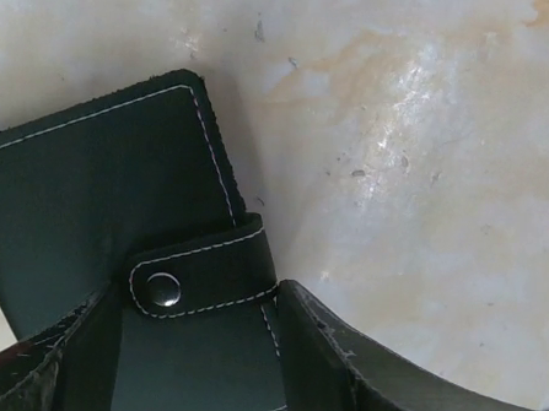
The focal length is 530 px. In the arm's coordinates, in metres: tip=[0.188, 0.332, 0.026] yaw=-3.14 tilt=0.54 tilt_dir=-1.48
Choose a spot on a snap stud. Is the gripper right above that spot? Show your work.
Snap stud: pixel (162, 285)
Going straight down, the gripper lands at: (198, 290)
Gap right in the image ≈ -0.009 m
Gap up in the image ≈ 0.006 m
Image right, in the arm's axes = (cos(yaw), sin(yaw)) = (cos(-3.14), sin(-3.14)) = (-1.000, -0.002)
Image up, in the arm's axes = (-sin(yaw), cos(yaw)) = (0.002, -1.000)
Move = gap right · image right + gap up · image up = -0.009 · (-1.000, -0.002) + 0.006 · (0.002, -1.000) = (0.009, -0.006) m
New position = tip + move = (0.188, 0.332) + (0.009, -0.006) = (0.197, 0.326) m
Length of the move = √(0.009² + (-0.006)²) = 0.011 m
Lined up (within 0.02 m)? 0.011 < 0.02, so yes
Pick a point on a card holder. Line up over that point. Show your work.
Card holder: pixel (86, 201)
Going straight down, the gripper lands at: (198, 290)
Gap right in the image ≈ -0.029 m
Gap up in the image ≈ 0.027 m
Image right, in the arm's axes = (cos(yaw), sin(yaw)) = (cos(-3.14), sin(-3.14)) = (-1.000, -0.002)
Image up, in the arm's axes = (-sin(yaw), cos(yaw)) = (0.002, -1.000)
Move = gap right · image right + gap up · image up = -0.029 · (-1.000, -0.002) + 0.027 · (0.002, -1.000) = (0.029, -0.027) m
New position = tip + move = (0.188, 0.332) + (0.029, -0.027) = (0.217, 0.305) m
Length of the move = √(0.029² + (-0.027)²) = 0.040 m
Lined up before the move (within 0.02 m)? 0.040 ≥ 0.02, so no
